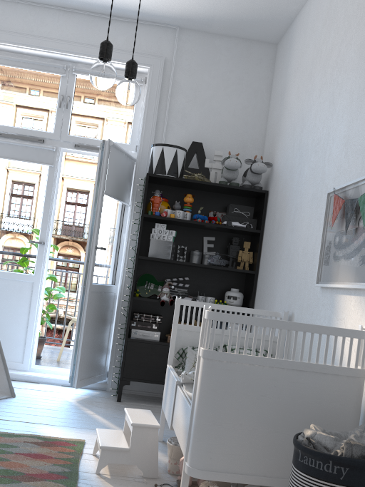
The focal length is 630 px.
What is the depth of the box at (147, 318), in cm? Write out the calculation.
Endpoints: (132, 316), (161, 319)
Physical span ≈ 21.8 cm
Apparent span = √((161 − 132)² + (319 − 316)²) = 29 px
Distance from the camera = focal length × physical span / apparent span = 630 × 21.8 / 29 = 473.6 cm
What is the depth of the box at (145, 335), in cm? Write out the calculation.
Endpoints: (130, 333), (159, 336)
Physical span ≈ 22.1 cm
Apparent span = √((159 − 130)² + (336 − 333)²) = 29 px
Distance from the camera = focal length × physical span / apparent span = 630 × 22.1 / 29 = 480.1 cm
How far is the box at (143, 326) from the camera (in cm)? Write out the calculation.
Endpoints: (130, 324), (158, 327)
Physical span ≈ 21.4 cm
Apparent span = √((158 − 130)² + (327 − 324)²) = 28 px
Distance from the camera = focal length × physical span / apparent span = 630 × 21.4 / 28 = 481.5 cm
